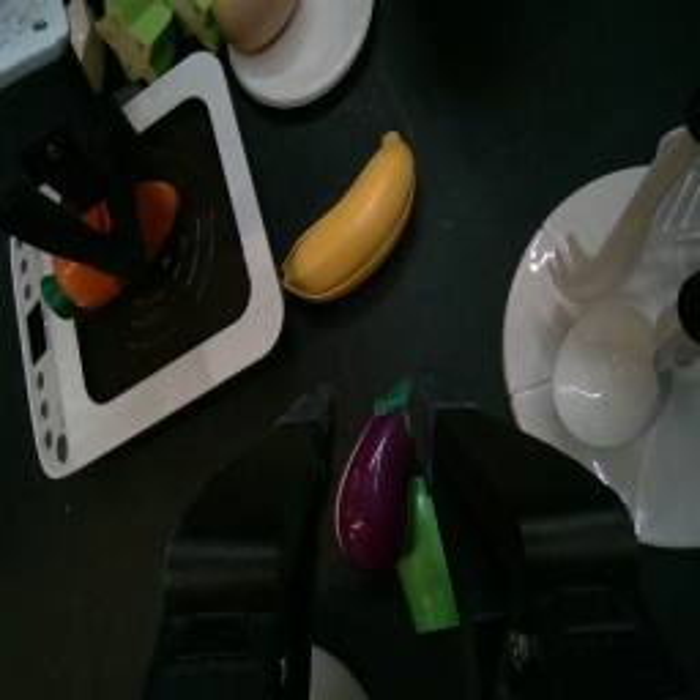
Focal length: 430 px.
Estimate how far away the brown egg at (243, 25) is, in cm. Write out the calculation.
Actual span ≈ 3.9 cm
Endpoints: (220, 25), (285, 25)
Span in the image = 285 - 220 = 65 px
Depth = focal length · actual span / span in the image = 430 · 3.9 / 65 = 25.8 cm
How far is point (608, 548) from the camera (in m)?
0.071
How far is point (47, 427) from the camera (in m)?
0.257
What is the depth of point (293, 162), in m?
0.270
